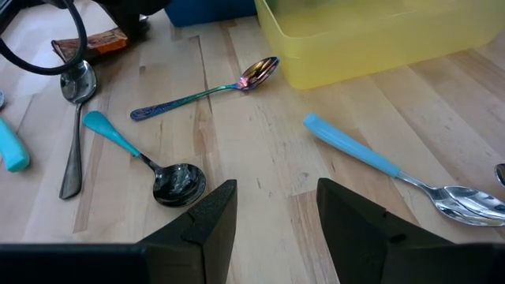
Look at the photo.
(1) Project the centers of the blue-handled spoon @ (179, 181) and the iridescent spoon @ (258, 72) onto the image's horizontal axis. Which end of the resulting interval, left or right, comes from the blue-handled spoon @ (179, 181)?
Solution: left
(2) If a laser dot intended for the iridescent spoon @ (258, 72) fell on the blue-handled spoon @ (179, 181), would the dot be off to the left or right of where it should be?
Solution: left
